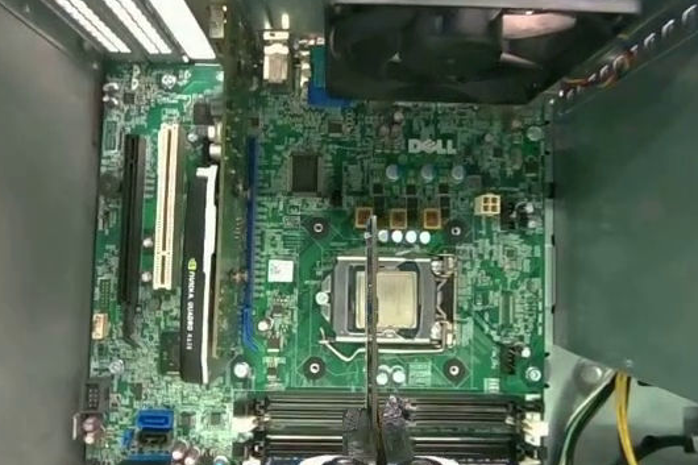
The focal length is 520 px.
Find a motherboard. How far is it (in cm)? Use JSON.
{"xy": [244, 185], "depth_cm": 25.4}
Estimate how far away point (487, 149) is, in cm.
28.8
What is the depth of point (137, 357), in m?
0.275
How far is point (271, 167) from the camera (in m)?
0.285
